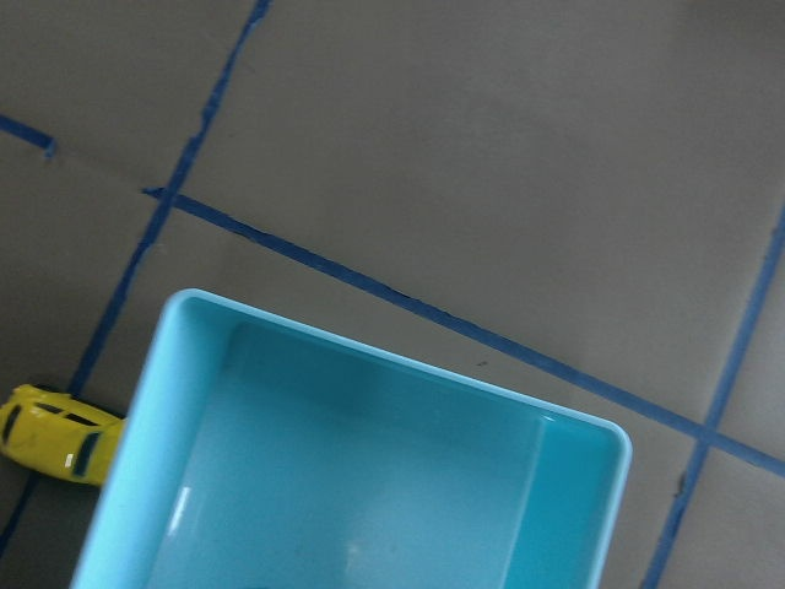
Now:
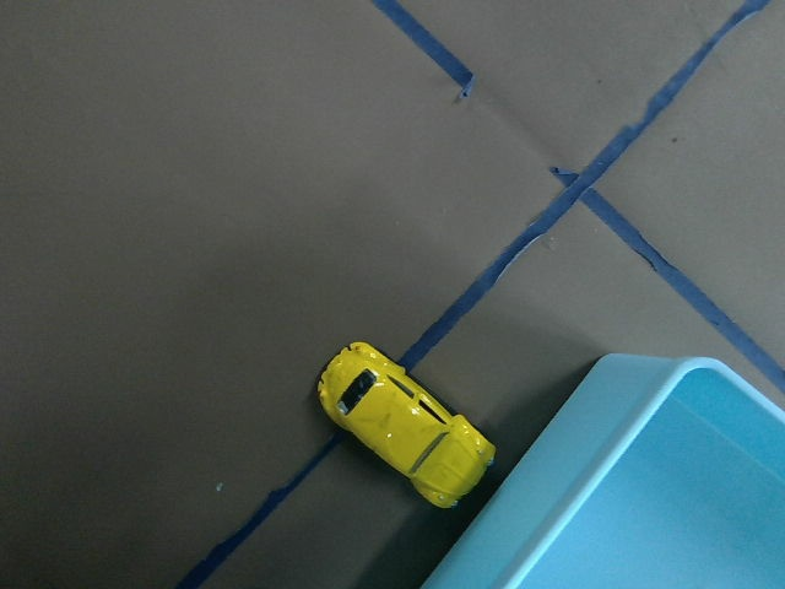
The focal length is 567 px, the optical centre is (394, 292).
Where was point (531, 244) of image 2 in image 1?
[146, 255]
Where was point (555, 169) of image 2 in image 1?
[145, 190]
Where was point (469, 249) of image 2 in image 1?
[95, 277]
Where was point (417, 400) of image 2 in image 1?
[65, 414]
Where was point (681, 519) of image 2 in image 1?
[346, 435]
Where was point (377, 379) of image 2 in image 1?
[23, 409]
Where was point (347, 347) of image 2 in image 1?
[13, 394]
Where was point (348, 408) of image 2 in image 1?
[6, 441]
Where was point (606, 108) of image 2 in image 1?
[170, 129]
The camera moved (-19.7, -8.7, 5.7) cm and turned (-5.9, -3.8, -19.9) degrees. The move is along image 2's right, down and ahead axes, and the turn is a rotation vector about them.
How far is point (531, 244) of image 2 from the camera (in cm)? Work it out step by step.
Match in image 1: (146, 255)
Lens distortion: small
Corrected for the turn = (146, 255) rotated by (5.9, 3.8, 19.9) degrees = (222, 123)
Disparity in x = 222 − 531 = -309 px
Pixels from centre = 222 − 394 = -172 px
Depth = (focal length × move right − pixels from centre × move ahead) / disparity = (567 × (-19.7) − (-172) × 5.7) / (-309) = (-11169.9 − (-980.4)) / (-309) = -10189.5 / (-309) = 33.0 cm
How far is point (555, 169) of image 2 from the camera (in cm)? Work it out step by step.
Match in image 1: (145, 190)
Lens distortion: small
Corrected for the turn = (145, 190) rotated by (5.9, 3.8, 19.9) degrees = (240, 59)
Disparity in x = 240 − 555 = -315 px
Pixels from centre = 240 − 394 = -154 px
Depth = (focal length × move right − pixels from centre × move ahead) / disparity = (567 × (-19.7) − (-154) × 5.7) / (-315) = (-11169.9 − (-877.8)) / (-315) = -10292.1 / (-315) = 32.7 cm
